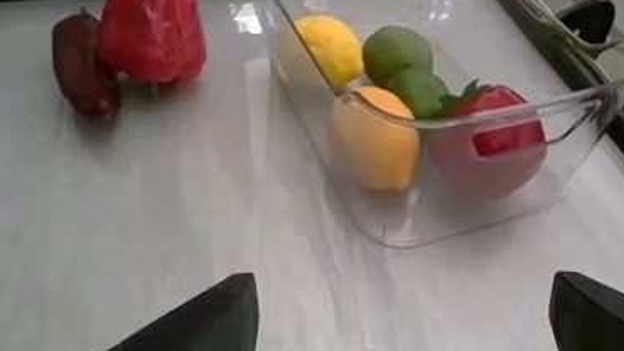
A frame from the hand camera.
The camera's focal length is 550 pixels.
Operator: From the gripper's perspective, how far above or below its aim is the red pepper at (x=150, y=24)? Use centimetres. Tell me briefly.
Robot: Just 4.1 centimeters up.
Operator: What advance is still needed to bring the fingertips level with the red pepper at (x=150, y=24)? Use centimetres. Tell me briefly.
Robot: Roughly 29.6 centimeters ahead of the tips.
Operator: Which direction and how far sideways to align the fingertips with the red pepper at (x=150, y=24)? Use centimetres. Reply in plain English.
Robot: 14.7 centimeters left to line up with the red pepper at (x=150, y=24).
